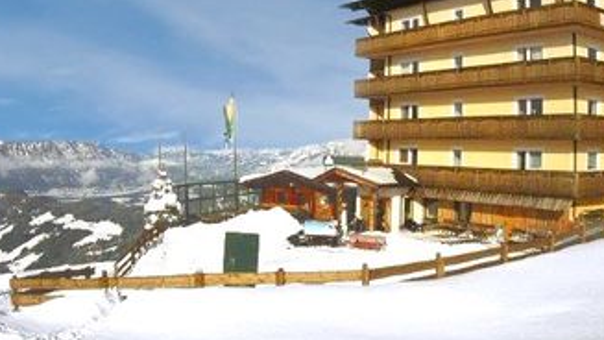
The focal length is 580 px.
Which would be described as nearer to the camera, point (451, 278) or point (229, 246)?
point (451, 278)

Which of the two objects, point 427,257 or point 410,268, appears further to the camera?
point 427,257

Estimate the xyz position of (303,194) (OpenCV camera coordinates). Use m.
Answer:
(0.25, 1.49, 36.45)

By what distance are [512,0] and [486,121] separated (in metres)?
7.11

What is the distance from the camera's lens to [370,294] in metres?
16.1

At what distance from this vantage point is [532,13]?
28.8m

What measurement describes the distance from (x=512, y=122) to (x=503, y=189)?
3585mm

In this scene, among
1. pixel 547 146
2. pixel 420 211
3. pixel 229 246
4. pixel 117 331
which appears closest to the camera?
pixel 117 331

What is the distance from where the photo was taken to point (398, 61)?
3785 cm

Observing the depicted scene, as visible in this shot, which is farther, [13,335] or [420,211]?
[420,211]

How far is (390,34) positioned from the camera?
121ft

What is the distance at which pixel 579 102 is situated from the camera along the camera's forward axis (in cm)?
2853

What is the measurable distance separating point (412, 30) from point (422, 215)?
37.6 ft

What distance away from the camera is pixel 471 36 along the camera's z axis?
31.6 meters

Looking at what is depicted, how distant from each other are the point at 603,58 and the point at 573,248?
1502 centimetres

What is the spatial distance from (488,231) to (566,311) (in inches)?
681

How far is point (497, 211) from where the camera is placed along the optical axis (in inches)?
1240

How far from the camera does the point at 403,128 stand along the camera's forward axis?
119ft

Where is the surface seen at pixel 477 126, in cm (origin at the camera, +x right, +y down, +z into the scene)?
(988, -242, 3156)

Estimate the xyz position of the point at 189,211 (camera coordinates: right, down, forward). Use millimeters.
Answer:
(-6807, 2481, 37304)

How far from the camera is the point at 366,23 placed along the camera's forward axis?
4094 centimetres

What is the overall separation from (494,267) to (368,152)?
21864 mm

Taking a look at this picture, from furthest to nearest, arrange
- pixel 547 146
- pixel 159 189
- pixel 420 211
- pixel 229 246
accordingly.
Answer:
pixel 159 189 → pixel 420 211 → pixel 547 146 → pixel 229 246
